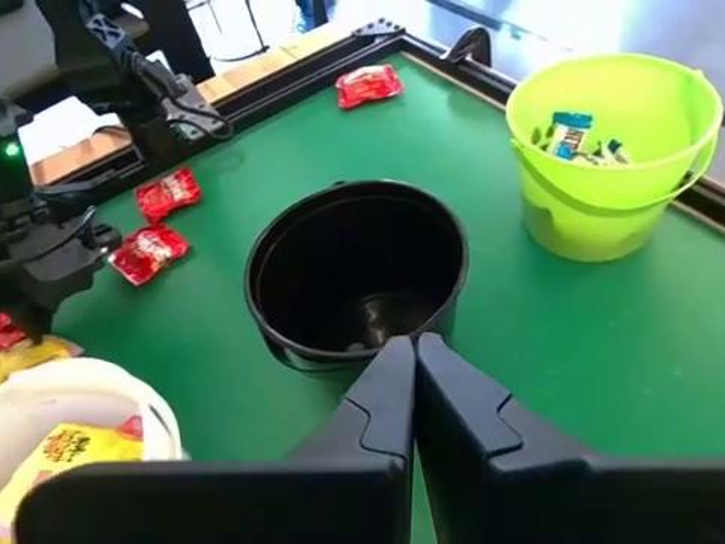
checking depth order, point [53, 386] or point [556, 260] nearer the camera?
Answer: Point [53, 386]
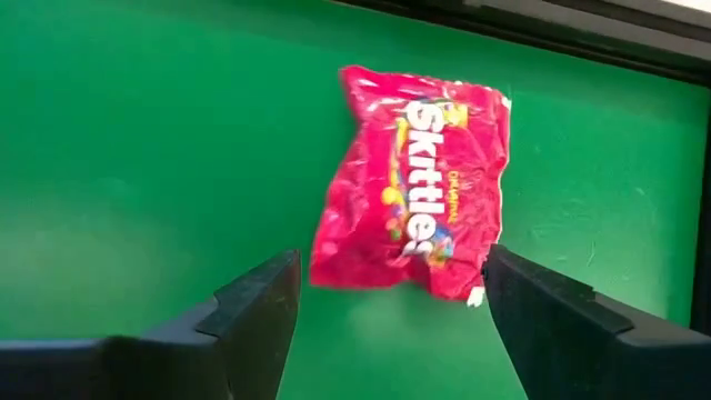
checking depth order, point [576, 231] or point [379, 177] nearer the camera?
Answer: Point [379, 177]
